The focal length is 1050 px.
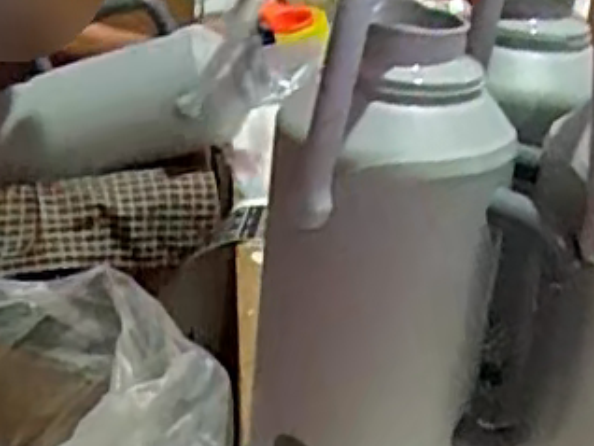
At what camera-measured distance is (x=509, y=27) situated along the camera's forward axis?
0.728m

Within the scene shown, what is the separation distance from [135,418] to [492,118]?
0.500m

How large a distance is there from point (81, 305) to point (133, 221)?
125mm

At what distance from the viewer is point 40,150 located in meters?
1.404

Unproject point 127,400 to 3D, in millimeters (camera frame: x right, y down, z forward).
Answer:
(-153, 162, 978)

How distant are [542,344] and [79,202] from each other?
2.544ft

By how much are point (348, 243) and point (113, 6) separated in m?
0.727

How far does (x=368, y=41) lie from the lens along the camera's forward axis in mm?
591

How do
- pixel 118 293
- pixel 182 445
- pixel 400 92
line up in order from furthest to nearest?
pixel 118 293
pixel 182 445
pixel 400 92

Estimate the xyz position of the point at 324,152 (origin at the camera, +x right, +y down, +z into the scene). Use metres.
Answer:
(0.016, -0.042, 0.615)

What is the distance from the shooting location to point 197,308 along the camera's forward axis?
1.214 metres

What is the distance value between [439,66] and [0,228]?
2.617 feet

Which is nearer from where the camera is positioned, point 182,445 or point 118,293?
point 182,445

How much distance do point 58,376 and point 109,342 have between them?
7.1 cm

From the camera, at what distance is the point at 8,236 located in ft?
4.216

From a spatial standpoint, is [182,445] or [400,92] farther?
[182,445]

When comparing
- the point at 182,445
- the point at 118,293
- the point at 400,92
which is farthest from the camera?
the point at 118,293

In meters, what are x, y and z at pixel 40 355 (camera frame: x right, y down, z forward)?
(-0.289, 0.150, 1.224)

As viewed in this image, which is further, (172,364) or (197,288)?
(197,288)

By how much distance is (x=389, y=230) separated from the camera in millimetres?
639

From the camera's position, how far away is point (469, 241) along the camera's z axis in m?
0.653

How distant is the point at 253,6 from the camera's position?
1297mm

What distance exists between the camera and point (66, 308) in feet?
3.998
